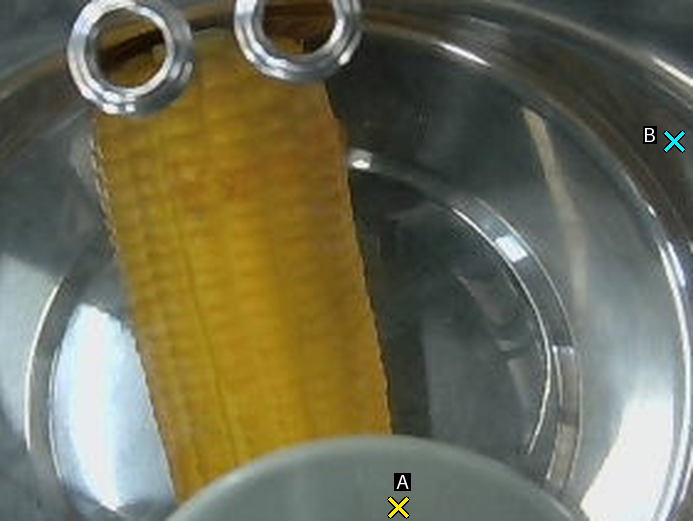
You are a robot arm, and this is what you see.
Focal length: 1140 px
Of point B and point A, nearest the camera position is point A.
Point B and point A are eleven centimetres apart.
